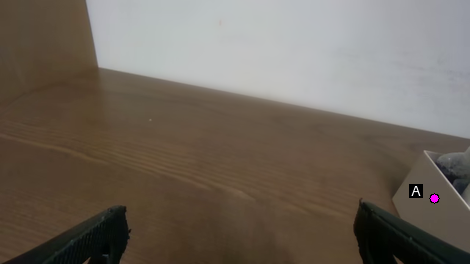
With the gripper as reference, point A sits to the right.
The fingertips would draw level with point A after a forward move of 13.5 centimetres.
